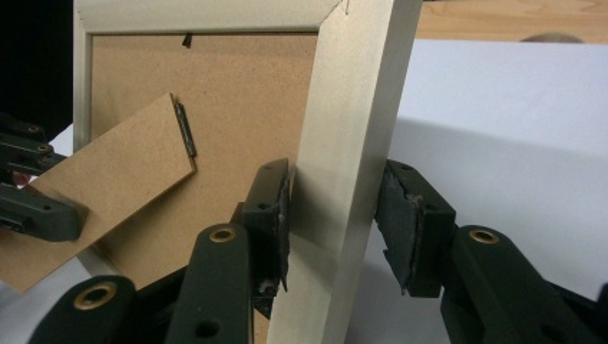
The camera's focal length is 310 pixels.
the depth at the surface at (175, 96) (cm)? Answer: I'd say 17.7 cm.
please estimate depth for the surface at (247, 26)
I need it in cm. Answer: The depth is 11.9 cm.
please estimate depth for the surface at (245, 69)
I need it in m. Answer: It's about 0.130 m away.
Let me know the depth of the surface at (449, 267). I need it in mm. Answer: Depth: 72 mm.
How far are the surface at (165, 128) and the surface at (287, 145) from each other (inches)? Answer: roughly 3.7 in
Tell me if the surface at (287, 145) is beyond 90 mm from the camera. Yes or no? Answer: yes
